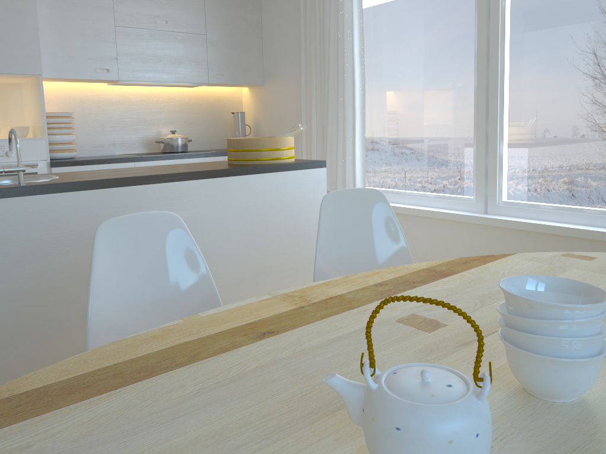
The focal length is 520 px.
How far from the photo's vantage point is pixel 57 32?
3742 mm

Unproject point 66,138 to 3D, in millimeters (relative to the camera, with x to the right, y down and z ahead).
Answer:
(-1816, -681, 3983)

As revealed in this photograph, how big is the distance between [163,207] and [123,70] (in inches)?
88.9

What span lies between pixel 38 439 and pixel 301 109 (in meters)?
3.95

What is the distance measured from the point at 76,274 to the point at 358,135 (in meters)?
2.47

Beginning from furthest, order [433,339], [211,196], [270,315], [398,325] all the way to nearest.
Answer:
1. [211,196]
2. [270,315]
3. [398,325]
4. [433,339]

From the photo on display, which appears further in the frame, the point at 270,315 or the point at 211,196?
the point at 211,196

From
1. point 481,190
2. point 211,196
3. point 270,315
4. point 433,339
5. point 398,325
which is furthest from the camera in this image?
point 481,190

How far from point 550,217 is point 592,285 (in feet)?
8.15

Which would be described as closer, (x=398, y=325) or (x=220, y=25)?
(x=398, y=325)

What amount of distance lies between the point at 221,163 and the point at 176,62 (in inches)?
72.7

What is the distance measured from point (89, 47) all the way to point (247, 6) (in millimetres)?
1526

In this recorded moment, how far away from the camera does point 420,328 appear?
41.8 inches

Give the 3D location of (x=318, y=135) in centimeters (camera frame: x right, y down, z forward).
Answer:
(13, -76, 431)

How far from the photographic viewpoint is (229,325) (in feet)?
3.65

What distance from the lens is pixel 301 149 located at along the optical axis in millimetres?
4512

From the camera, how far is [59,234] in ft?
6.74

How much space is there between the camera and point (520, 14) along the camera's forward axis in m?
3.04

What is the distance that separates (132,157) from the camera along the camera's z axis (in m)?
4.02

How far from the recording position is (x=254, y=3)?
15.6 ft

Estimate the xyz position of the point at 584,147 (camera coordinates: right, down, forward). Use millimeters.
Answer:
(1567, -441, 2891)

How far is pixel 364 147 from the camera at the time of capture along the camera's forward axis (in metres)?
4.00

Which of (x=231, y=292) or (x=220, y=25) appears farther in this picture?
(x=220, y=25)
